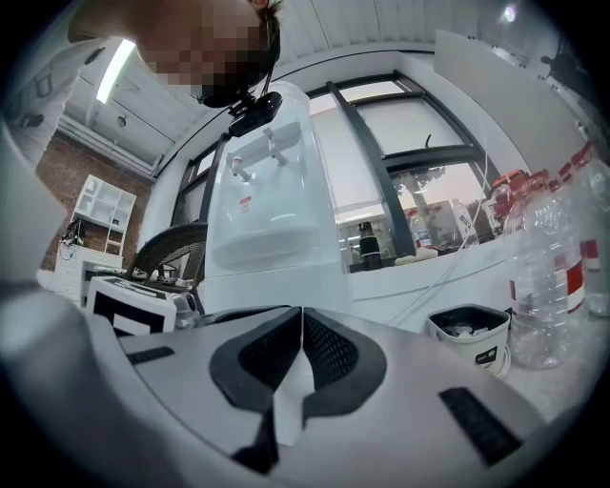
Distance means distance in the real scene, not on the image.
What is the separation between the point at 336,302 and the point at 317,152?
0.27 m

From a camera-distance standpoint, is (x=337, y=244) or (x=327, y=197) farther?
(x=327, y=197)

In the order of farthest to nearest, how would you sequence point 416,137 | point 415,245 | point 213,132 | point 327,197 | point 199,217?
1. point 213,132
2. point 199,217
3. point 416,137
4. point 415,245
5. point 327,197

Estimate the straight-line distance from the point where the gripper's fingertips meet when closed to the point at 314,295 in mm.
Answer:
96

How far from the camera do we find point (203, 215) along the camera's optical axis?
4.533 ft

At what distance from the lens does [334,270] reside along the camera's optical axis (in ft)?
0.64

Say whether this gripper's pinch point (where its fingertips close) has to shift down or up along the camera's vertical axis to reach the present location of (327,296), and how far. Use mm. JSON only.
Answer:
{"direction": "down", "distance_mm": 28}

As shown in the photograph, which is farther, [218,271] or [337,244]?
[218,271]

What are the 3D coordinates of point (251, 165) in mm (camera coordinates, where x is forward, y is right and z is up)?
(363, -150, 206)

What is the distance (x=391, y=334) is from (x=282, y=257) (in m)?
0.18

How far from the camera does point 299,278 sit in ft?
0.68

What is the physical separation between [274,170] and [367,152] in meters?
0.86

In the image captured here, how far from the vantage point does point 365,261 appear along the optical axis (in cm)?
66.6

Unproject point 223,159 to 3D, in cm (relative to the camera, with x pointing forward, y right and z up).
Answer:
(37.4, -25.0, 24.4)

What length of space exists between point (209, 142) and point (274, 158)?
2566 mm

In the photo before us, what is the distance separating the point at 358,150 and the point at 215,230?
112.9cm

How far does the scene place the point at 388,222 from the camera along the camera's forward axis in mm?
780

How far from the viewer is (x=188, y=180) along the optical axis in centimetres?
199.5

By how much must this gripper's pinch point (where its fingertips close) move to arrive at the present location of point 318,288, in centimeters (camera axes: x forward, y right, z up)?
(9.0, 2.7, -1.7)

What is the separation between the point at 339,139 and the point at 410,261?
1.11 metres

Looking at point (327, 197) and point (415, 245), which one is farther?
point (415, 245)

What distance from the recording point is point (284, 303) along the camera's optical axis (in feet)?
0.68

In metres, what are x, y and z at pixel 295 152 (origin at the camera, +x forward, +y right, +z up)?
(0.313, -0.021, 0.206)

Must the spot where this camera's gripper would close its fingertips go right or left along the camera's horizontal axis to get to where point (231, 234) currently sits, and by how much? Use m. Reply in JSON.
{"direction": "left", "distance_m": 0.165}

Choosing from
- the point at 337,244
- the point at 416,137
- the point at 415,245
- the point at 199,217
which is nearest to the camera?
the point at 337,244

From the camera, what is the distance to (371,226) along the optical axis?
69.4 cm

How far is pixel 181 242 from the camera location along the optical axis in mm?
396
